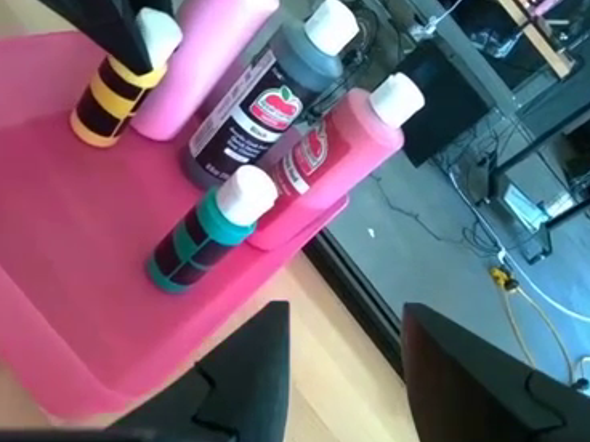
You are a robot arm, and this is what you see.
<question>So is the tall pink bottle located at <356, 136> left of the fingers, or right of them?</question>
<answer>right</answer>
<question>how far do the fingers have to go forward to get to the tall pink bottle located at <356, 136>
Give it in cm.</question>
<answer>around 23.3 cm</answer>
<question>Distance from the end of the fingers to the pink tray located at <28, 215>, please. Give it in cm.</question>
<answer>around 25.4 cm</answer>
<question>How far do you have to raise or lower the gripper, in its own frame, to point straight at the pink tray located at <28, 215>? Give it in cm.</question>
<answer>down: 3.8 cm</answer>
